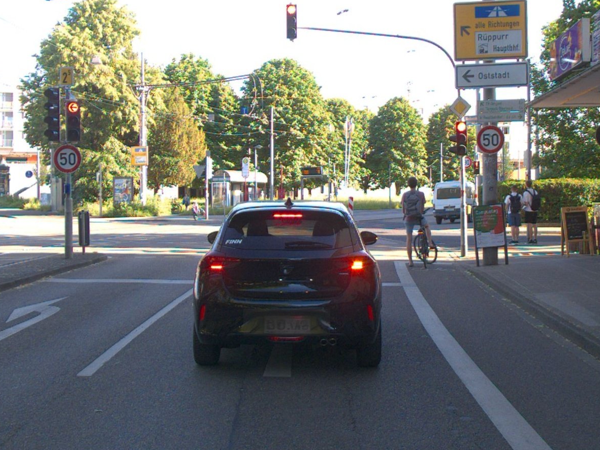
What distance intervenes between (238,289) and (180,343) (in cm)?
175

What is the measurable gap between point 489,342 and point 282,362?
2.47 meters

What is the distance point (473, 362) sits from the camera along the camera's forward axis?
7.65 meters

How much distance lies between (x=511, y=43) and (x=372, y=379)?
1202 cm

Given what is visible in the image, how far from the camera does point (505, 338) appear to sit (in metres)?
8.88

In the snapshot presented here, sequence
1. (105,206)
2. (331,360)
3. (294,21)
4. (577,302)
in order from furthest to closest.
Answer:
(105,206) → (294,21) → (577,302) → (331,360)

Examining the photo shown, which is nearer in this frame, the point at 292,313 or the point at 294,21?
the point at 292,313

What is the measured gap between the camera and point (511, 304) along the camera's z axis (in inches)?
450

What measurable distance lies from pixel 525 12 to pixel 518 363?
37.5 feet

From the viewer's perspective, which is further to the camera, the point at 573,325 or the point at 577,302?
the point at 577,302

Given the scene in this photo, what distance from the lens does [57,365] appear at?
7.34 meters

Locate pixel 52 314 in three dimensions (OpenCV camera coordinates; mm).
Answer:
(-3106, 1064, 10419)

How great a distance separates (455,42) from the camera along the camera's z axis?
57.2 feet

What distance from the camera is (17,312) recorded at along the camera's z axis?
1069 centimetres

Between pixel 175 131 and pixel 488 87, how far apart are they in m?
48.8

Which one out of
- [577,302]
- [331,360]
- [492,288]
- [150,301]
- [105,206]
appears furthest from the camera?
[105,206]

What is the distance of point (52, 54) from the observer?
190 feet

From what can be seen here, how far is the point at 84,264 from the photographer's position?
16951 millimetres

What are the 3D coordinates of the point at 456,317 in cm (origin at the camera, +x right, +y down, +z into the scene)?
(196, 111, 1030)

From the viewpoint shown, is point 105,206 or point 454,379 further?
point 105,206

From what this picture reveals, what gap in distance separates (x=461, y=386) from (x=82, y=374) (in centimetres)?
319

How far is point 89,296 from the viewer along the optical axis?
12.2 meters

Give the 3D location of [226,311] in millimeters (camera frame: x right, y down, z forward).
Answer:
(-626, 698, 7029)
